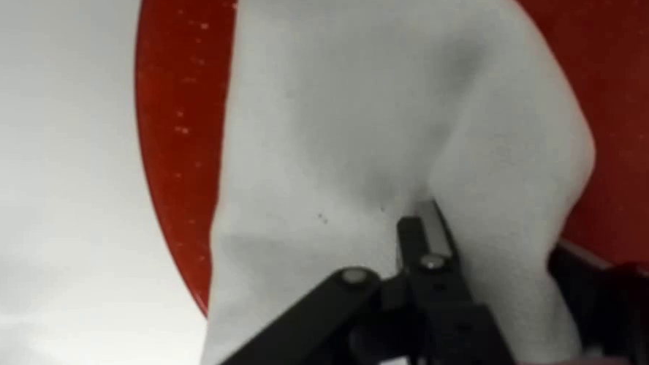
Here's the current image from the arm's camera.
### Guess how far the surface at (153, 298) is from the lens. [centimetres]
The camera is 22.5 cm from the surface at (153, 298).

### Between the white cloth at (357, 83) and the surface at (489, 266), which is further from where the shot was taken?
The white cloth at (357, 83).

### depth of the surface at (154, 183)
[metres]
It's 0.172 m away.

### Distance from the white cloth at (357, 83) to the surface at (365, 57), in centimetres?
My estimate is 0.8 cm.

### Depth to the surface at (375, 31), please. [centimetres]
Roughly 15.5 cm.

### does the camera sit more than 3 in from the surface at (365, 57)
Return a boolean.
true

